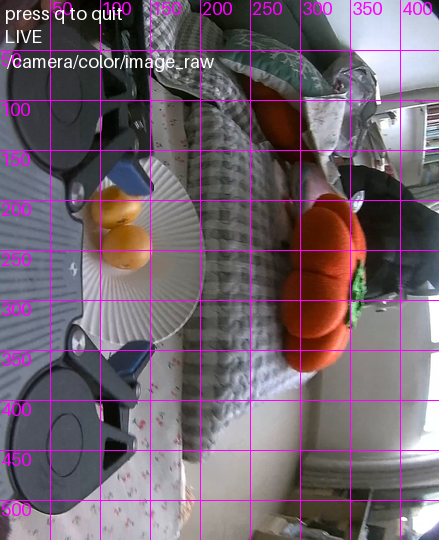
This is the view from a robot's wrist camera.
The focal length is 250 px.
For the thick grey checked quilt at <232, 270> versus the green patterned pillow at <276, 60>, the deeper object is the green patterned pillow.
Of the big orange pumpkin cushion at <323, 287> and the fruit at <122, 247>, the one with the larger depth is the big orange pumpkin cushion.
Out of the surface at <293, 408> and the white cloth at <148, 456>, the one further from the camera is the surface at <293, 408>.
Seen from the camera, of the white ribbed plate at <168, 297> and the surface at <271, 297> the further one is the surface at <271, 297>.
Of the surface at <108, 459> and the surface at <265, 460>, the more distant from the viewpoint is the surface at <265, 460>.
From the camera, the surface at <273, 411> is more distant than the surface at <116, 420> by 125 cm.
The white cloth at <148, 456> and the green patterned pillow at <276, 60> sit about 75 cm from each other.
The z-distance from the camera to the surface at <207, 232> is 35 cm.
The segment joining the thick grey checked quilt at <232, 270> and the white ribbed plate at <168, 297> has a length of 11 cm.
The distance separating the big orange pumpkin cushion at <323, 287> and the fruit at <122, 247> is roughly 31 cm.
